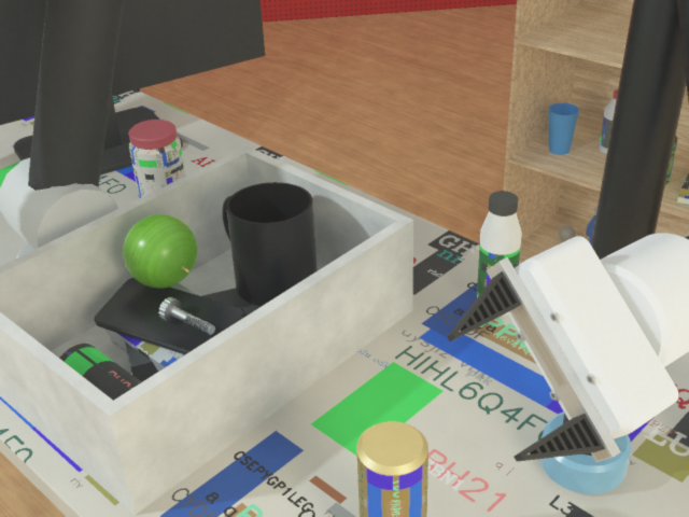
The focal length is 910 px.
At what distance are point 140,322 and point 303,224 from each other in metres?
0.19

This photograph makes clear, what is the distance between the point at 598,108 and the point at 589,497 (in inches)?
64.85

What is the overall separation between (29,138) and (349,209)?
633mm

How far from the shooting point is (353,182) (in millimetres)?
2678

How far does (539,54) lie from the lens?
208.3 centimetres

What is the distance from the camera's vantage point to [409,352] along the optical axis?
0.96 metres

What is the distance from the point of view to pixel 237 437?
2.823 ft

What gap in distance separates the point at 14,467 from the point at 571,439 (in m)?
1.60

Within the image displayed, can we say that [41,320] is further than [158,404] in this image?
Yes

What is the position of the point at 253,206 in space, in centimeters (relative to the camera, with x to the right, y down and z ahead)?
(-10.1, -5.8, 100.5)

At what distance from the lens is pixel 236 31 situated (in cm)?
139.4

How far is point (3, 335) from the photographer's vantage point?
824 millimetres

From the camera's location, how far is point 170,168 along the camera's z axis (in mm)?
1180

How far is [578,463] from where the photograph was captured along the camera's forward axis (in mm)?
776

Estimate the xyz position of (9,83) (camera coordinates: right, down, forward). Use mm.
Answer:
(-460, -240, 1247)

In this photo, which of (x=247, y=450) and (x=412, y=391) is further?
(x=412, y=391)
